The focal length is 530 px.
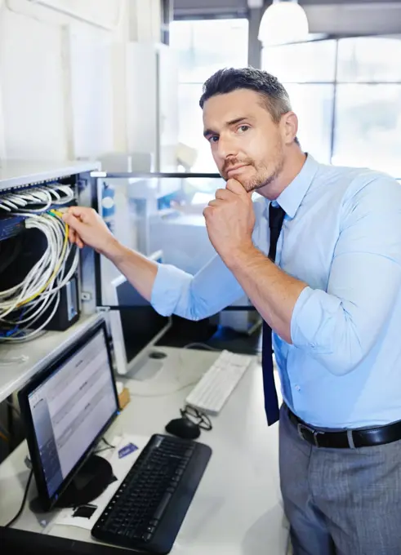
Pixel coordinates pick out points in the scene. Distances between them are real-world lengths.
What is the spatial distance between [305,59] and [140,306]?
9.04 feet

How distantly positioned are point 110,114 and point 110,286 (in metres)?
0.96

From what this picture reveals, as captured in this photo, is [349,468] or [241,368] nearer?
[349,468]

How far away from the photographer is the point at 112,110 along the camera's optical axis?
2.21 meters

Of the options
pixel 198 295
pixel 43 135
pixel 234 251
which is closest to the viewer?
pixel 234 251

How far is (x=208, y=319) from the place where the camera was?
6.97 feet

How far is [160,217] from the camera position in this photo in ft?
6.52

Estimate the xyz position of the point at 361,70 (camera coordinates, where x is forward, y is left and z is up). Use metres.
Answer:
(3.80, -1.16, 1.49)

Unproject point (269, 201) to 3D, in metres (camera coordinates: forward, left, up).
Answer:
(1.18, -0.15, 0.17)

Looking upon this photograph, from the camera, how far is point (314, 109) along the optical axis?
387cm

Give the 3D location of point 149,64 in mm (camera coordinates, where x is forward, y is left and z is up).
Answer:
(2266, 217, 915)

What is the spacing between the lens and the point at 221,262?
4.17ft

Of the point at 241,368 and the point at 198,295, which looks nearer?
the point at 198,295

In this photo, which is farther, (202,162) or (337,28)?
(337,28)

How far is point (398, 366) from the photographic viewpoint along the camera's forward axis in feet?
3.29

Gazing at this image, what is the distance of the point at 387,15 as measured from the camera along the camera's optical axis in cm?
339

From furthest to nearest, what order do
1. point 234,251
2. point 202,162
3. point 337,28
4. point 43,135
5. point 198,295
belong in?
point 337,28 → point 202,162 → point 43,135 → point 198,295 → point 234,251

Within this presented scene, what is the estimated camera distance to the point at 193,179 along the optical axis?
5.57 ft

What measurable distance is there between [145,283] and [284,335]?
1.74ft

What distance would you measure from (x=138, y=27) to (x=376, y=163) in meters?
2.19

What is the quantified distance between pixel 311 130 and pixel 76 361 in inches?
123

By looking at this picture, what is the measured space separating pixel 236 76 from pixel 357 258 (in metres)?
0.44

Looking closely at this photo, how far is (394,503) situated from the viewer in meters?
1.00
